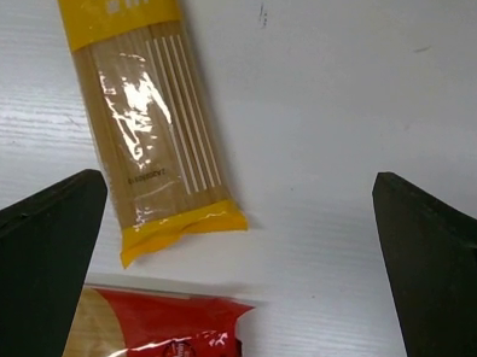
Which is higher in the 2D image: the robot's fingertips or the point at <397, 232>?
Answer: The robot's fingertips are higher in the 2D image.
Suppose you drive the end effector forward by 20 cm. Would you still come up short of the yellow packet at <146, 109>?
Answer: No
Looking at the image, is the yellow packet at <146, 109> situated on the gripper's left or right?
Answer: Left, that's it.
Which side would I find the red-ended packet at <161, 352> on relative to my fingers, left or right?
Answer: I'm going with left.
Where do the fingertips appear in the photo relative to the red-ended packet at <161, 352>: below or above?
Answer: The fingertips appear above the red-ended packet at <161, 352> in the photo.
